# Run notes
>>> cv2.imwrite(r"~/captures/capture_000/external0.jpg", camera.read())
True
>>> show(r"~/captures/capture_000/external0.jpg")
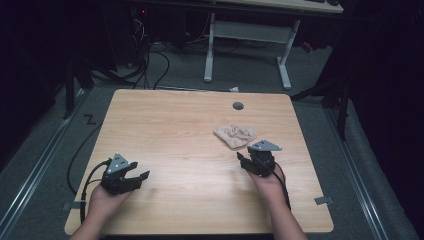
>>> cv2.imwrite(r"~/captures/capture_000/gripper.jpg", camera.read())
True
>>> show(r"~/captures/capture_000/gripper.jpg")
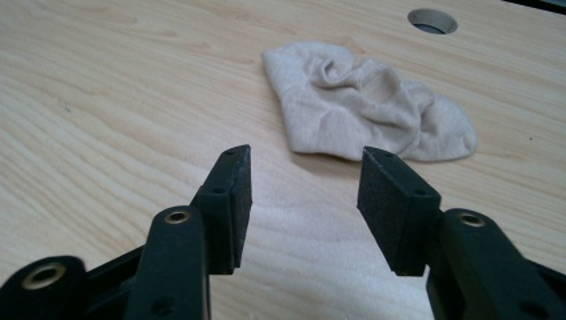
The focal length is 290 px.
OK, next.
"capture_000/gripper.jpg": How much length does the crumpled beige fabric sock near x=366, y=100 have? Measured along its longest side, the crumpled beige fabric sock near x=366, y=100 is about 13.6 cm.
